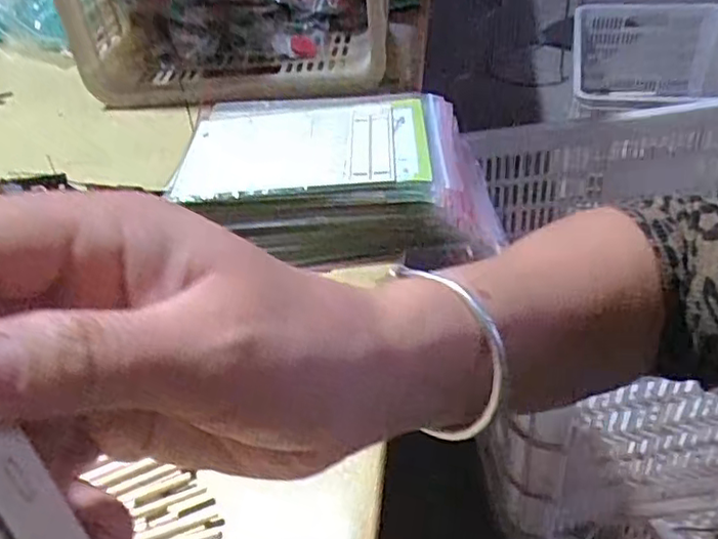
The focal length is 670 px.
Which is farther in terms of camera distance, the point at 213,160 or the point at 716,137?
the point at 716,137

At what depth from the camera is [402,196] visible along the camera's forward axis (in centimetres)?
52.8

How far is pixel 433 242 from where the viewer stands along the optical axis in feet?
1.877

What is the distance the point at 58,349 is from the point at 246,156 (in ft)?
1.588

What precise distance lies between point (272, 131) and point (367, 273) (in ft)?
0.540

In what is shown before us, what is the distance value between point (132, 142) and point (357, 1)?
13.08 inches

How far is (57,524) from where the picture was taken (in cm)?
15.2

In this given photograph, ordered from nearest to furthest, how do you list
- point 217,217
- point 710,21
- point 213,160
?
1. point 217,217
2. point 213,160
3. point 710,21

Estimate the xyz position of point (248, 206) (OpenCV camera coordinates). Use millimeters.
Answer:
(-88, -50, 538)

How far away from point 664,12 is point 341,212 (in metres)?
2.118

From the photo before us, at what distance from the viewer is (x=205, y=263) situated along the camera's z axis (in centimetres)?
17.0

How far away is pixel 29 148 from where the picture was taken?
78.1 centimetres

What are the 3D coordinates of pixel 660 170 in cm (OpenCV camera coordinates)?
(42.7, -14.0, 96.1)

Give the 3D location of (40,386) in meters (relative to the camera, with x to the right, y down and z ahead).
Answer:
(-0.066, 0.024, 0.140)

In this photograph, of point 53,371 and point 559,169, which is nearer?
point 53,371

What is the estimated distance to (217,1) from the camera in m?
0.882

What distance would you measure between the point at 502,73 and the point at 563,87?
0.244m

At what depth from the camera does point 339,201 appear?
53.4 cm

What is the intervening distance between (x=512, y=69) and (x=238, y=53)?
1.943m

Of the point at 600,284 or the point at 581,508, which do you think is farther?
the point at 581,508

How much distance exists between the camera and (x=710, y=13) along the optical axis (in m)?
2.286

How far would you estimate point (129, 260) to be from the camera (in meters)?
0.169

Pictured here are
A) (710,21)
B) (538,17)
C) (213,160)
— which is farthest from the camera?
(538,17)
